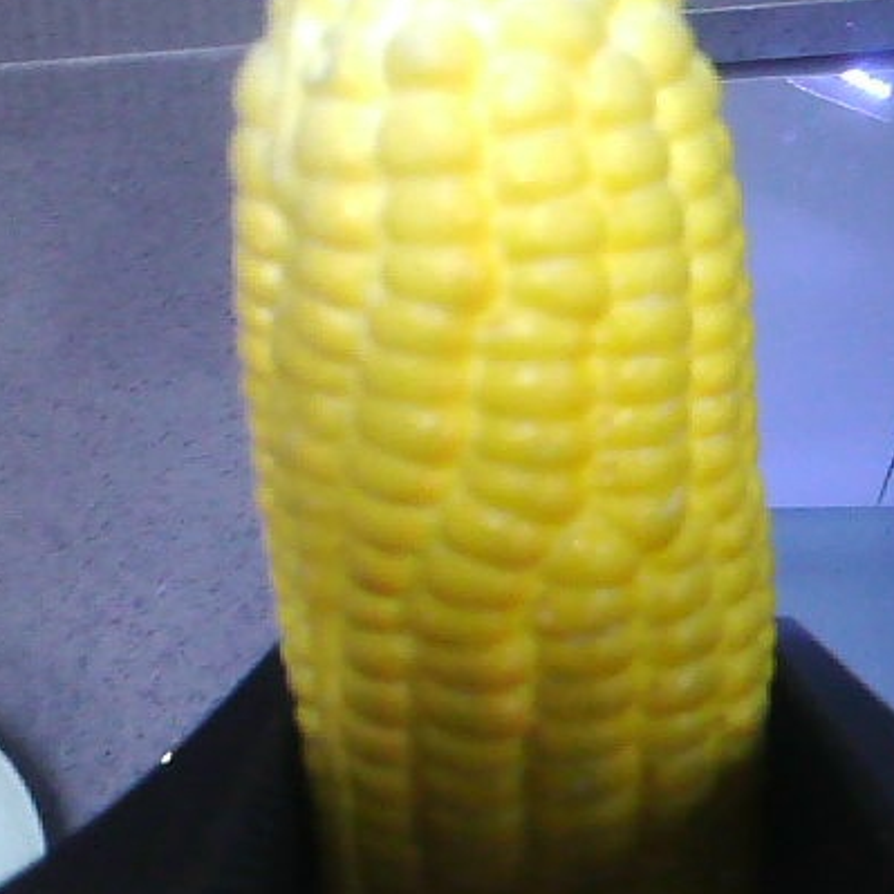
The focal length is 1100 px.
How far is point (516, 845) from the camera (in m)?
0.093
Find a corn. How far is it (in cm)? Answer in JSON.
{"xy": [494, 287], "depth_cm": 8.0}
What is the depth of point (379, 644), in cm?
8.9
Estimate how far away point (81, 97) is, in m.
0.667
